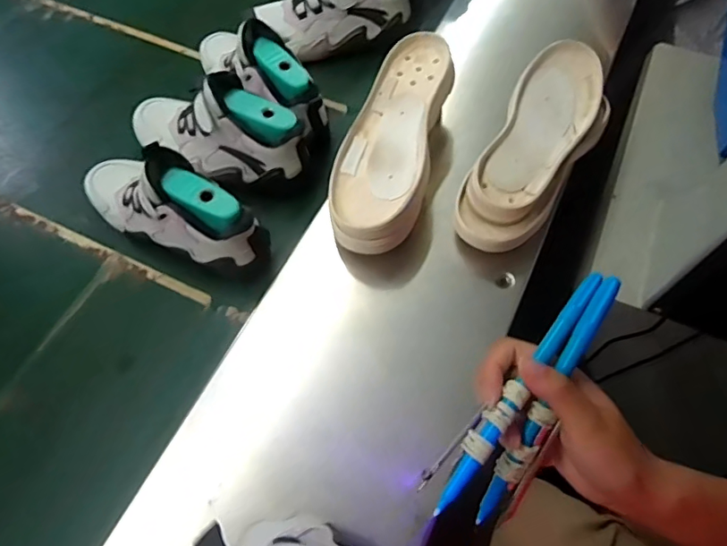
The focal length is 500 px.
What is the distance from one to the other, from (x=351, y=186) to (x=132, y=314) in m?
0.26

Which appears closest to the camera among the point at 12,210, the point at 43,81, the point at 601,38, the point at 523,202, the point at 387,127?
the point at 523,202

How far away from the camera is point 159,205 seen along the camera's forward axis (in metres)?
0.48

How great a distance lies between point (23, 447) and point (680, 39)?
1111mm

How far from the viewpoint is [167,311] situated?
1.746 ft

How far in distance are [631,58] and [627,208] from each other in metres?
0.47

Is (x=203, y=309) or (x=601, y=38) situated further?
(x=601, y=38)

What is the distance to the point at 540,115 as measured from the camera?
53.2 centimetres

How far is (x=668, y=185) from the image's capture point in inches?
23.22

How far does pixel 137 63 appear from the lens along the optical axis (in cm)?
71.8

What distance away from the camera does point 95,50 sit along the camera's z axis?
0.73 metres

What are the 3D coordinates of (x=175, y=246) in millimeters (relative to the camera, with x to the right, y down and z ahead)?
(-193, -27, 528)

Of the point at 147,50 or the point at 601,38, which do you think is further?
the point at 601,38

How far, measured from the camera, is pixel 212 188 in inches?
18.50

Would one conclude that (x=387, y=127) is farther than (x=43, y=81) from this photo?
No

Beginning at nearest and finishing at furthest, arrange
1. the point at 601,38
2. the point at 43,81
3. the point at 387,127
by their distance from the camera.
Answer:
the point at 387,127, the point at 43,81, the point at 601,38

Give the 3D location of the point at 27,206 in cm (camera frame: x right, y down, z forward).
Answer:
(-39.3, -7.8, 60.8)

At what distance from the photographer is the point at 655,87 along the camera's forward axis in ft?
2.19

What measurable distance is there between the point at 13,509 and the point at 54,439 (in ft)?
0.20

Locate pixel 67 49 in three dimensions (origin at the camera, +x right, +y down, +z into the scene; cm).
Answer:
(-41.9, -31.7, 73.3)

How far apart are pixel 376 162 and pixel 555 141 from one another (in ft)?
0.62

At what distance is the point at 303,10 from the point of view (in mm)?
664

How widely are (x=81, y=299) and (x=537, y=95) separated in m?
0.54
